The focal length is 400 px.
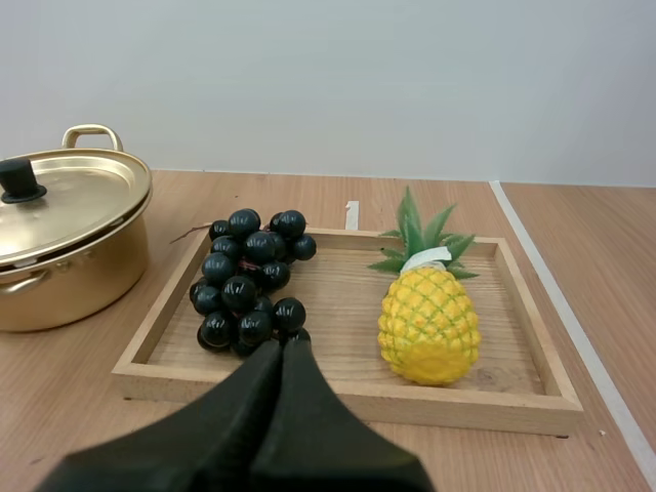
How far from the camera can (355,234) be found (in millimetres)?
339

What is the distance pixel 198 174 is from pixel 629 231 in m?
0.47

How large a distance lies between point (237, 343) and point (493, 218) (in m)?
0.29

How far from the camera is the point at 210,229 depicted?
1.010 ft

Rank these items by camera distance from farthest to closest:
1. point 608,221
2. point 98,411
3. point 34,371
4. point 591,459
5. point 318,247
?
1. point 608,221
2. point 318,247
3. point 34,371
4. point 98,411
5. point 591,459

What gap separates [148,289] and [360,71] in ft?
0.96

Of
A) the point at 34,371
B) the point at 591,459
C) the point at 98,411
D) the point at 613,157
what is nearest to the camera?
the point at 591,459

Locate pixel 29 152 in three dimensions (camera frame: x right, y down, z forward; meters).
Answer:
(-0.381, -0.124, 0.498)

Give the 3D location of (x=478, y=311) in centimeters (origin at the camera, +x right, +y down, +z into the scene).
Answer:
(10.7, 4.4, 28.7)

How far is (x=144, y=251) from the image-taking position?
1.057 feet

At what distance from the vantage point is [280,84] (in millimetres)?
422

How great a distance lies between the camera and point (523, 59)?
1.276ft

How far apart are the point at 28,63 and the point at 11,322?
323 mm

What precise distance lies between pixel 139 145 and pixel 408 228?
36.6cm

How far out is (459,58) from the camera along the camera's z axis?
1.290ft

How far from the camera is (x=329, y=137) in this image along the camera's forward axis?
1.488ft

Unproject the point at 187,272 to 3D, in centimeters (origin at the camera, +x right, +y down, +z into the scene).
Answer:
(-11.0, 1.7, 30.4)

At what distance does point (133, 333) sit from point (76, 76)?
0.33 metres

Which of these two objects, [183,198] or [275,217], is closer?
[275,217]

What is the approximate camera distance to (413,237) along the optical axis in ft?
0.91

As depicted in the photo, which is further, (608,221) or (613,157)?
(613,157)

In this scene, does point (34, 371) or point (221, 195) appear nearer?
point (34, 371)

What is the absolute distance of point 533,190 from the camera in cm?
45.1
